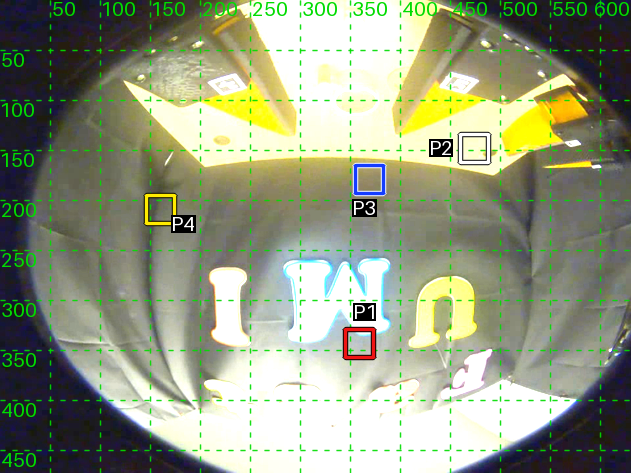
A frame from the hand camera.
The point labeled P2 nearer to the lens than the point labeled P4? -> yes
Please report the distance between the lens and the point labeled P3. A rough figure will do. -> around 73 centimeters
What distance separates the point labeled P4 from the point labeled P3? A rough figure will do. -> around 84 centimeters
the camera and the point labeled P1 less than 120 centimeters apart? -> yes
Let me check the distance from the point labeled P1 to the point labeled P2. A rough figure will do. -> around 84 centimeters
